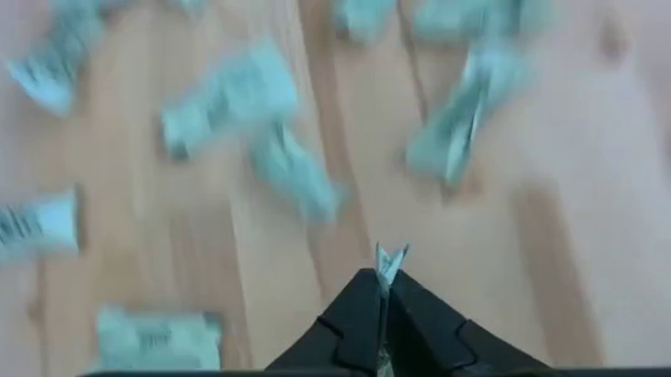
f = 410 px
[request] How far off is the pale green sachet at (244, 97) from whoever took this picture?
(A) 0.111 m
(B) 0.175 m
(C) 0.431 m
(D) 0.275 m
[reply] (B)
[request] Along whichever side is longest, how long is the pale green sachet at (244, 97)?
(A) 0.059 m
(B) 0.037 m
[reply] (A)
